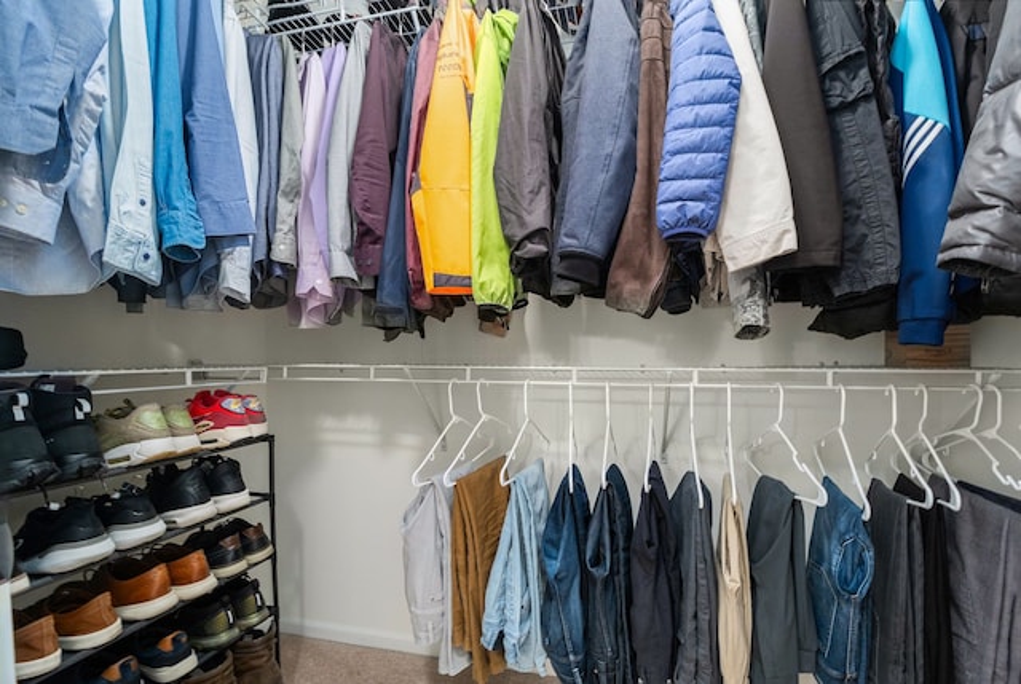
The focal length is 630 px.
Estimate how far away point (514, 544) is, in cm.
129.4
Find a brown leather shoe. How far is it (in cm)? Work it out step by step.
Pixel: (137, 587)
Edges: (99, 570), (176, 605)
Span in the image = √((176 − 99)² + (605 − 570)²) = 85 px
True span ≈ 16.9 cm
Depth = focal length × true span / span in the image = 630 × 16.9 / 85 = 125.3 cm
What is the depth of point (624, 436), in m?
1.61
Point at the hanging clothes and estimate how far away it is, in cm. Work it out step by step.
Pixel: (480, 176)
Edges: (490, 13), (490, 322)
Span in the image = 322 − 13 = 309 px
True span ≈ 58.4 cm
Depth = focal length × true span / span in the image = 630 × 58.4 / 309 = 119.1 cm
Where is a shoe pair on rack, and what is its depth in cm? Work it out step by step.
Pixel: (86, 530)
Edges: (15, 550), (155, 511)
Span in the image = √((155 − 15)² + (550 − 511)²) = 145 px
True span ≈ 26.7 cm
Depth = focal length × true span / span in the image = 630 × 26.7 / 145 = 116.0 cm
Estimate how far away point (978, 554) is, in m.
1.08
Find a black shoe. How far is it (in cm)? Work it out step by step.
Pixel: (67, 424)
Edges: (47, 375), (85, 475)
Span in the image = √((85 − 47)² + (475 − 375)²) = 107 px
True span ≈ 19.5 cm
Depth = focal length × true span / span in the image = 630 × 19.5 / 107 = 114.8 cm
